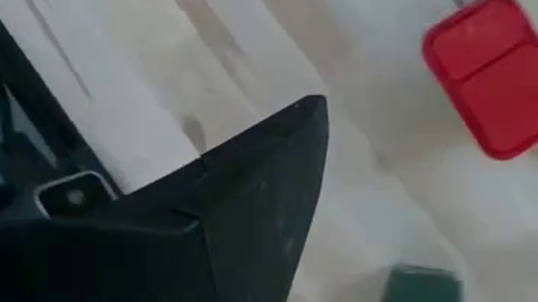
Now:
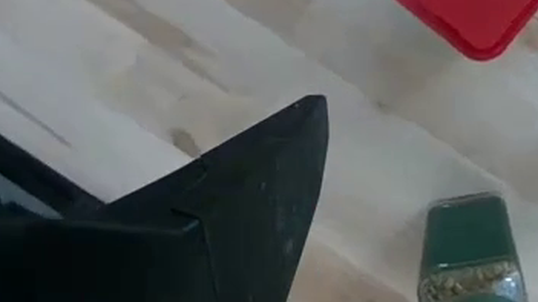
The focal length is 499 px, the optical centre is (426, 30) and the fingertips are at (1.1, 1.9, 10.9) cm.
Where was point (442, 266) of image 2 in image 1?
out of view
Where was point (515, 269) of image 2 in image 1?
out of view
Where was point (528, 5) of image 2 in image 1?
out of view
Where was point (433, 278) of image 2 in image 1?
out of view
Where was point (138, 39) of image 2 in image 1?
[189, 25]
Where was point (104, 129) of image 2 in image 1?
[127, 95]
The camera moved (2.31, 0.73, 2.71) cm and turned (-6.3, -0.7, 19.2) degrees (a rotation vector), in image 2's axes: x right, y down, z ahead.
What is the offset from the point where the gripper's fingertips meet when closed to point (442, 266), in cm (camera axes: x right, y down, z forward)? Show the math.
In image 1: out of view, so can't triangulate
Depth ~ 20.6 cm
Right of the camera = (x - centre x) * depth / focal length = (442 - 426) * 20.6 / 499 = 0.7 cm
Down from the camera = (y - centre y) * depth / focal length = (266 - 30) * 20.6 / 499 = 9.7 cm
Offset = (right, down, depth) - fingertips = (0.7, 9.7, 20.6) - (1.1, 1.9, 10.9) = (-0.4, 7.8, 9.7) cm
Between the fingers? no
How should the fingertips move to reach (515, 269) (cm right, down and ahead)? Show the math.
In image 1: out of view, so can't triangulate
Depth ~ 19.7 cm
Right of the camera = (x - centre x) * depth / focal length = (515 - 426) * 19.7 / 499 = 3.5 cm
Down from the camera = (y - centre y) * depth / focal length = (269 - 30) * 19.7 / 499 = 9.4 cm
Offset = (right, down, depth) - fingertips = (3.5, 9.4, 19.7) - (1.1, 1.9, 10.9) = (2.4, 7.5, 8.8) cm
Between the fingers? no
